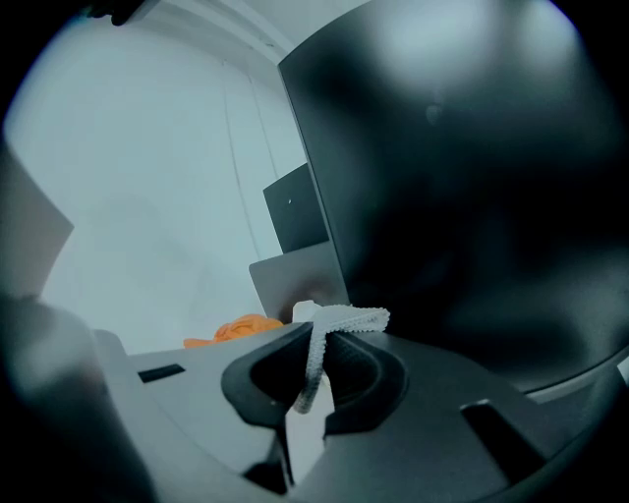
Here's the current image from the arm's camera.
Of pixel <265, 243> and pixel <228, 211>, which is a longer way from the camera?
Pixel <265, 243>.

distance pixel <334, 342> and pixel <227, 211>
Around 71.9 centimetres.

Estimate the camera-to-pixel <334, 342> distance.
Around 8.0 centimetres.

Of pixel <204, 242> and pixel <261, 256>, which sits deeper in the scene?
Pixel <261, 256>.

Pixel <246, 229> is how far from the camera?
Around 67.8 centimetres.

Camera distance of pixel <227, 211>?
Around 61.1 centimetres.

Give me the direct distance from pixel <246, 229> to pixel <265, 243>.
Around 12.8 centimetres.

